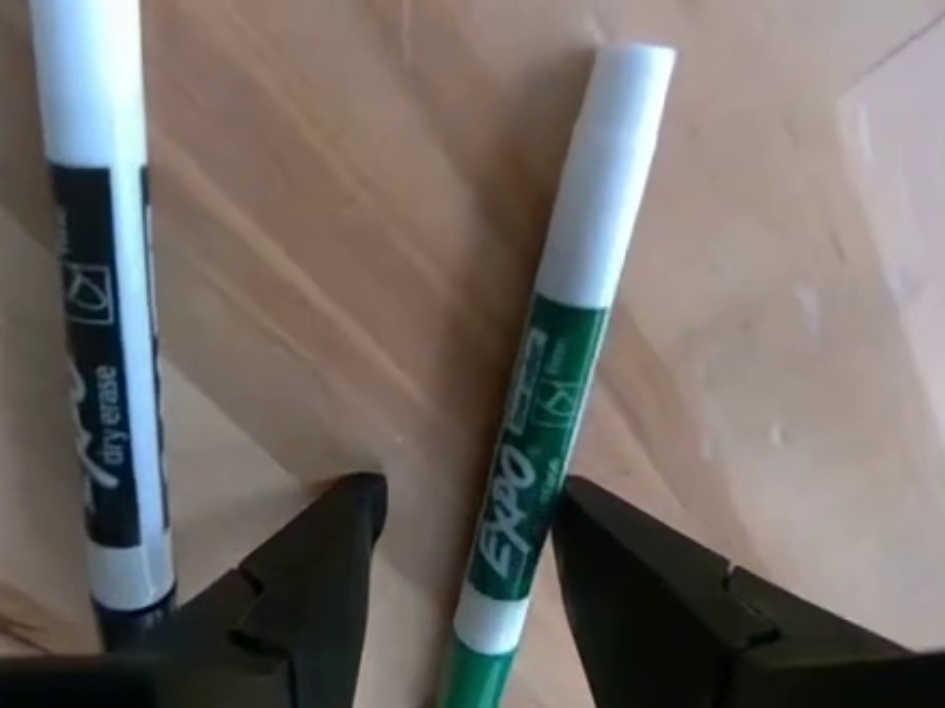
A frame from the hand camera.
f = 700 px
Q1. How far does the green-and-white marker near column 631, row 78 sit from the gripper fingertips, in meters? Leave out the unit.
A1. 0.065

